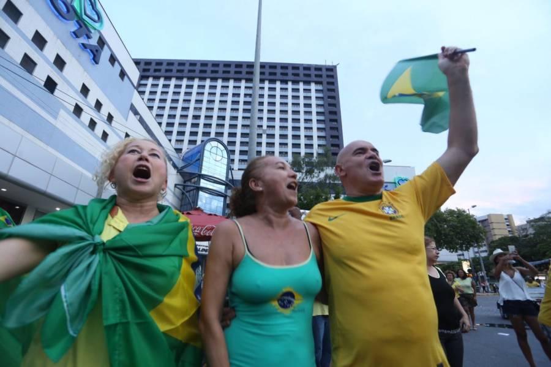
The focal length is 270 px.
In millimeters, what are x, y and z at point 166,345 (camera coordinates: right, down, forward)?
(-499, 739, 1234)

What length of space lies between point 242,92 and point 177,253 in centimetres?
6627

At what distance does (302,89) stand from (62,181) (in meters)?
58.8

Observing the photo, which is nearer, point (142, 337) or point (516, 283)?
point (142, 337)

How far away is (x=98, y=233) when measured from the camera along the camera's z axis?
4.36 ft

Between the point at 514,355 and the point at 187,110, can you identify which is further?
the point at 187,110

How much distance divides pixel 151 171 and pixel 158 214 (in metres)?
0.27

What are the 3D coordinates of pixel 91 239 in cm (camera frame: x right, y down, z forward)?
(-86, 26, 126)

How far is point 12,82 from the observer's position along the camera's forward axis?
10148 mm

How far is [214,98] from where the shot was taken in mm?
62219

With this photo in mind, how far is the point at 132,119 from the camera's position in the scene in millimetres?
20125

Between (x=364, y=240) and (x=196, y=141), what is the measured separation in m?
59.4

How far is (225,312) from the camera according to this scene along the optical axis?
4.40 feet

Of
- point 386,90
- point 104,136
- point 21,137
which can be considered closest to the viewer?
point 386,90

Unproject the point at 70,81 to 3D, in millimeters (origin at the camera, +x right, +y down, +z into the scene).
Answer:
(-10544, -5217, 13867)

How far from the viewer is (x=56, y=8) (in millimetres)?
13180

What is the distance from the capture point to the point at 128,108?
19.5 metres

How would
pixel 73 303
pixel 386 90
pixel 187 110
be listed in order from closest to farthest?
pixel 73 303
pixel 386 90
pixel 187 110

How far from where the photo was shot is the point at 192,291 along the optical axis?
145cm

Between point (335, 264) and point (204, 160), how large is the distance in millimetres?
25780

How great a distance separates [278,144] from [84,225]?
5613cm

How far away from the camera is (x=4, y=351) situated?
1.21 metres

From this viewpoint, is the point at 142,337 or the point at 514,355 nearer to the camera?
the point at 142,337
